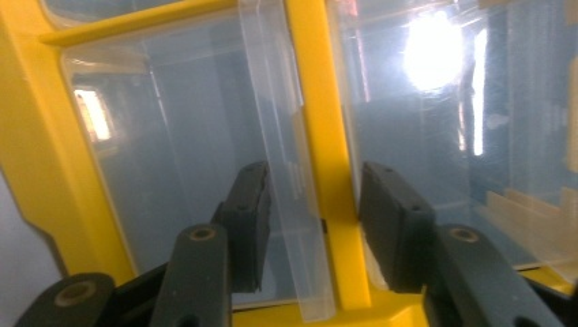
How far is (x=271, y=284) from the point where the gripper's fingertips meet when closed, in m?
0.05

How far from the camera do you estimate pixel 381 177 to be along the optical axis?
0.275 ft

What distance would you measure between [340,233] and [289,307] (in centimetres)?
4.0

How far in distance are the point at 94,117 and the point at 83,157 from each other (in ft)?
0.05

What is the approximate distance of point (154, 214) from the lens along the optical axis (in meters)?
0.12

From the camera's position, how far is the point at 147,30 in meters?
0.10

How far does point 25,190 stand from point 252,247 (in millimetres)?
89

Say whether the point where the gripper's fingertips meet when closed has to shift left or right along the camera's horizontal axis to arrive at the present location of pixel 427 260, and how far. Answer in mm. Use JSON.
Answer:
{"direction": "right", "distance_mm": 25}

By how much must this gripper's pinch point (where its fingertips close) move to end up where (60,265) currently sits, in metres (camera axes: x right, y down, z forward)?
(-0.100, 0.032, 0.005)

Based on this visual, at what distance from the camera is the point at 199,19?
0.10 meters

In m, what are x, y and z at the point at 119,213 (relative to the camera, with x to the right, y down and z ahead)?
(-0.067, 0.019, 0.117)

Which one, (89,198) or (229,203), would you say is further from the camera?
(89,198)

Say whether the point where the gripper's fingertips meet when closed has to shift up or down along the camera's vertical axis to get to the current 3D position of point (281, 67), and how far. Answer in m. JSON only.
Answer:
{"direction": "up", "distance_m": 0.039}

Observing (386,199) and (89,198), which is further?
(89,198)

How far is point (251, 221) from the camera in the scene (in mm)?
72

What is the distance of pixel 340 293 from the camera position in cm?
11.4

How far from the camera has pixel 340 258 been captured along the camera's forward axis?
0.11 metres

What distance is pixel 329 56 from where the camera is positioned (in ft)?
0.31

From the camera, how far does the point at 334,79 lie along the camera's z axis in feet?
0.32

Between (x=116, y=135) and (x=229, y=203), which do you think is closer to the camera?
(x=229, y=203)

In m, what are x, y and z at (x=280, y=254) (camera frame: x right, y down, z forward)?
(-0.003, 0.033, 0.108)

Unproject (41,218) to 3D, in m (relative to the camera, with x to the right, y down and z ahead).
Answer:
(-0.088, 0.019, 0.105)

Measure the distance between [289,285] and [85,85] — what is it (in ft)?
0.36

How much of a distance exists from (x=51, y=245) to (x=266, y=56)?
11.0 centimetres
